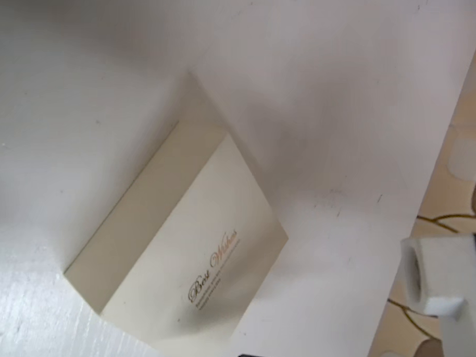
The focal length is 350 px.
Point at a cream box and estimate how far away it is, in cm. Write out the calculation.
Position in the image: (171, 268)
Edge pixels: (128, 333), (249, 170)
Size in the image = sqrt((249 - 128)^2 + (333 - 170)^2) = 203 px
Real size: about 9.7 cm
Depth = focal length * real size / size in the image = 350 * 9.7 / 203 = 16.7 cm
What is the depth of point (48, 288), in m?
0.157
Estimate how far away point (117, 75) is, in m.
0.152
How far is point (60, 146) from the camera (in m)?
0.144
